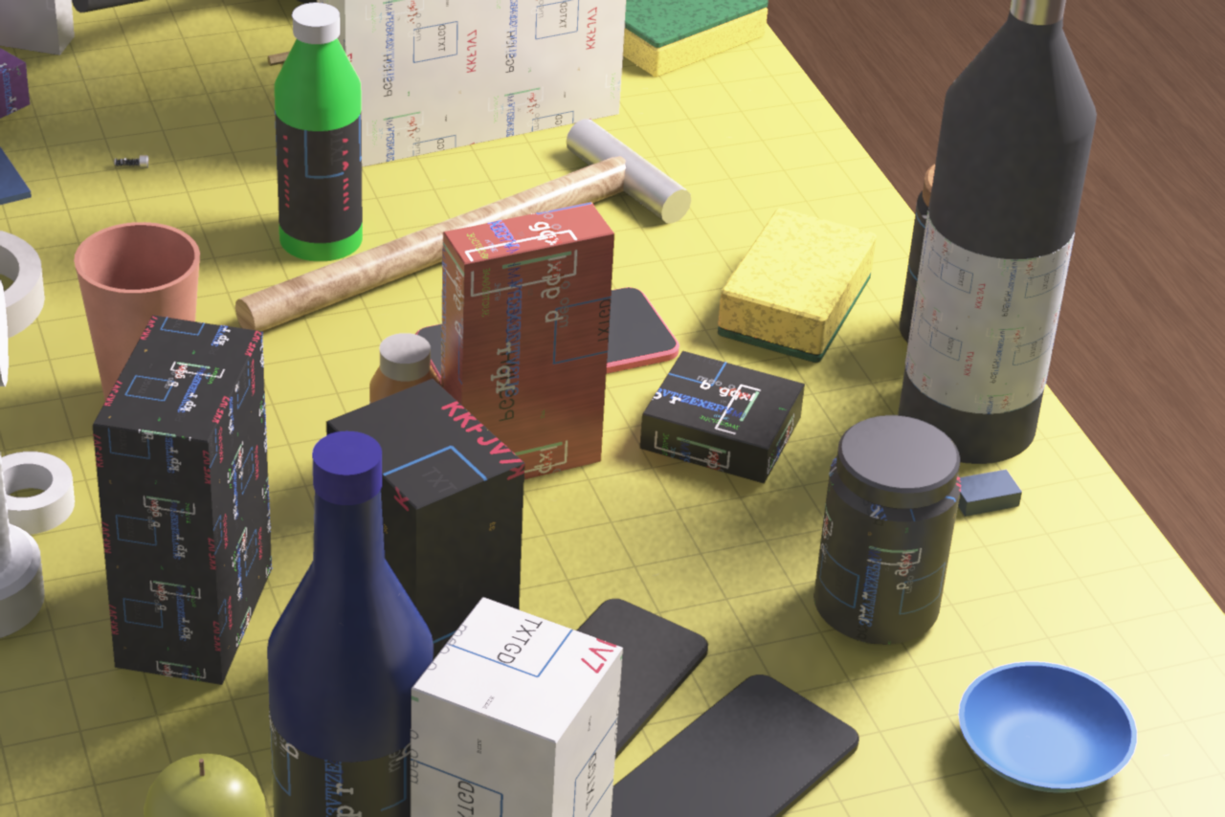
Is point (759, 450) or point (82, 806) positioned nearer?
point (82, 806)

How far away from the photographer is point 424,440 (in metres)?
1.366

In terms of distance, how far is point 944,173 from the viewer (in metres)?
1.528

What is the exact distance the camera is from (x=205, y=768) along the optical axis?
4.305 feet

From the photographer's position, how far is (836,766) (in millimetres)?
1410

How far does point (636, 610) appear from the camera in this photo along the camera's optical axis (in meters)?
1.492

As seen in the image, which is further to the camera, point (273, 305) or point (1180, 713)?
point (273, 305)

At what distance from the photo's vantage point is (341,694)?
46.01 inches

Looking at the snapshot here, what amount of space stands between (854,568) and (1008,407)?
0.202 m

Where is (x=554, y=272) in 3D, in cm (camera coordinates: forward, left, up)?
(150.3, 3.3, 7.8)

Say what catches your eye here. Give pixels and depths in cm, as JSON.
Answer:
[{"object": "sponge", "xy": [687, 30], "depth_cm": 197.1}, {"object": "jar", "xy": [887, 530], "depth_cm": 143.2}]

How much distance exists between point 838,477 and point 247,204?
55.6cm

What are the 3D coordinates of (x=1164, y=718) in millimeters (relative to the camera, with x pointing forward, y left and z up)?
(1456, -307, -173)

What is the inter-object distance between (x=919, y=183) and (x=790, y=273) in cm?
139.4

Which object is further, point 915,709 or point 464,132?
point 464,132

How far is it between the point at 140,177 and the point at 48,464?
1.123ft

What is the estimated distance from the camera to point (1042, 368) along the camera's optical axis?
1.602 meters

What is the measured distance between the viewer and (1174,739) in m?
1.444
